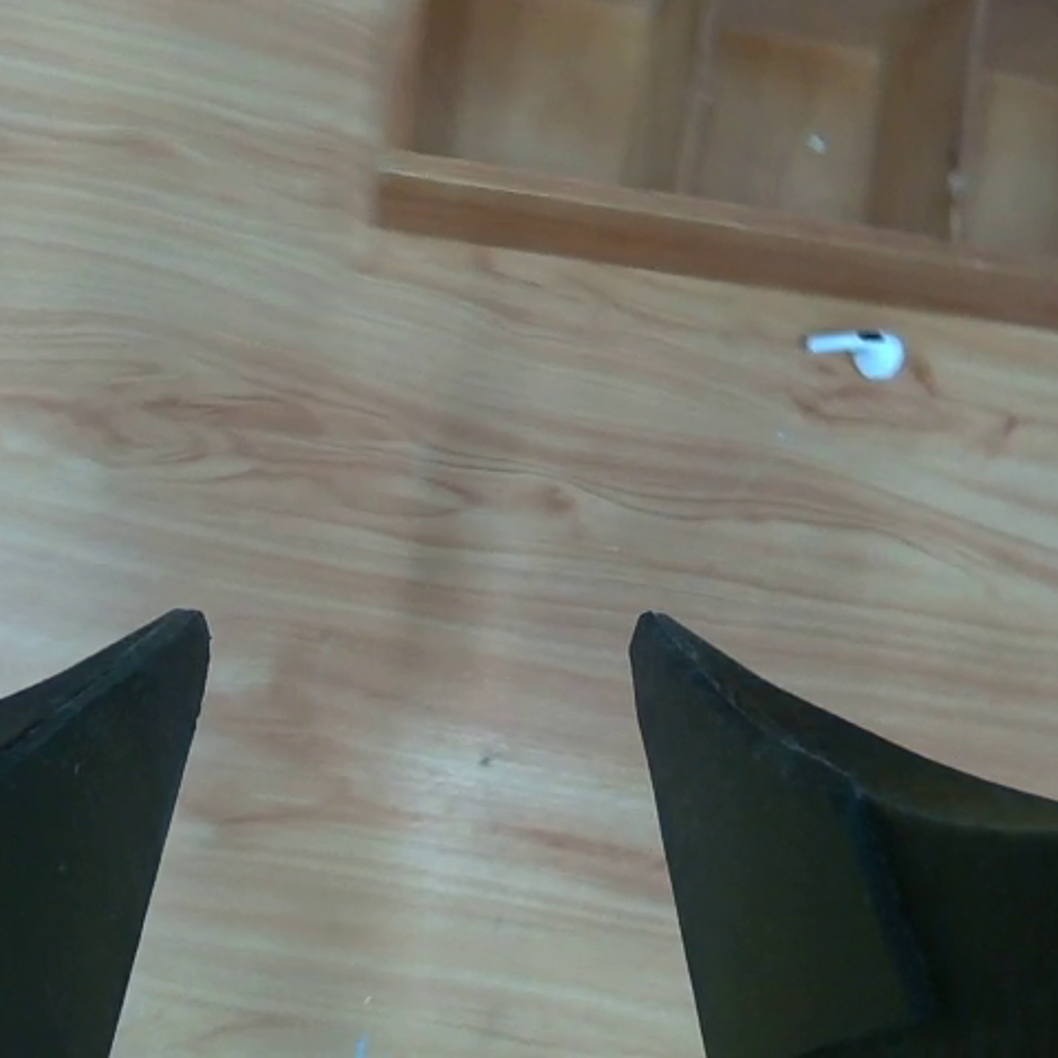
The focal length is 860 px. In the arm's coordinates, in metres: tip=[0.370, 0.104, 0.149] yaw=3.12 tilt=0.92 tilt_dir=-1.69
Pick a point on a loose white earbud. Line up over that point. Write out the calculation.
Loose white earbud: at (858, 351)
Spot straight below the gripper: (381, 604)
Offset right in the image ≈ 0.162 m
Offset up in the image ≈ 0.087 m
Image right, in the arm's axes = (cos(yaw), sin(yaw)) = (cos(3.12), sin(3.12)) = (-1.000, 0.022)
Image up, in the arm's axes = (-sin(yaw), cos(yaw)) = (-0.022, -1.000)
Move = offset right × image right + offset up × image up = 0.162 × (-1.000, 0.022) + 0.087 × (-0.022, -1.000) = (-0.164, -0.083) m
New position = tip + move = (0.370, 0.104) + (-0.164, -0.083) = (0.206, 0.021) m
Distance to move = √((-0.164)² + (-0.083)²) = 0.184 m
Lined up before moving (within 0.02 m)? 0.184 ≥ 0.02, so no
